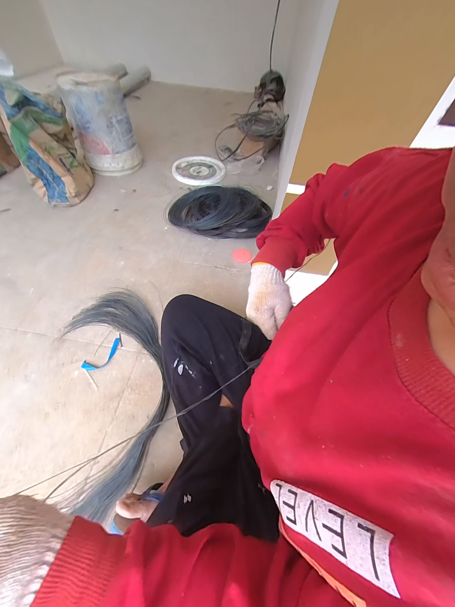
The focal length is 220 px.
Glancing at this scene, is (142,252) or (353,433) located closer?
(353,433)

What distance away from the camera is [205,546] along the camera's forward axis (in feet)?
0.691

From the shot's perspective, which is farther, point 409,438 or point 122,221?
point 122,221

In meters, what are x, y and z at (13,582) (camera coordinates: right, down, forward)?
(-0.144, 0.187, 0.147)

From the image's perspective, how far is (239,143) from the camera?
4.381 feet

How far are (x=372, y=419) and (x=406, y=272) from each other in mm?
114

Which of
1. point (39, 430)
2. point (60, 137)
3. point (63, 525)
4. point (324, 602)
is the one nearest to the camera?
point (324, 602)

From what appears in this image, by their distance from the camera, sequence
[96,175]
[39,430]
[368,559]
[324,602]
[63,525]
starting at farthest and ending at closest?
[96,175] → [39,430] → [63,525] → [324,602] → [368,559]

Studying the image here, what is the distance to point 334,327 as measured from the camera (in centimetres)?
22.5

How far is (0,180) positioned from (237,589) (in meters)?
1.358

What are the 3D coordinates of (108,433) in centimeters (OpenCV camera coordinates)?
(-28.9, 31.6, 53.2)

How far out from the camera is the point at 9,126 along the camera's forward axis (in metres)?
0.713

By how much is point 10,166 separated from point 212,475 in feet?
4.155

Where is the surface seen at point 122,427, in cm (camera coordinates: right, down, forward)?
(-26.0, 30.7, 54.3)

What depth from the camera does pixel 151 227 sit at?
0.931 m

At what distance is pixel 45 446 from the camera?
0.506m

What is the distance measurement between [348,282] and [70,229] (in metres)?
1.012

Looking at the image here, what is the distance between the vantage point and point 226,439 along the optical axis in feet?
1.401

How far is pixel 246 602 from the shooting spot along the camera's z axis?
17.1 centimetres

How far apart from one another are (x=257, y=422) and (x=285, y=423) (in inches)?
3.58

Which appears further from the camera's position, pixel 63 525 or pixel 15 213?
pixel 15 213

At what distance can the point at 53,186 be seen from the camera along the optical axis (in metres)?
0.925

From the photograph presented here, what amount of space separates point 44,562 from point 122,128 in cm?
126.9
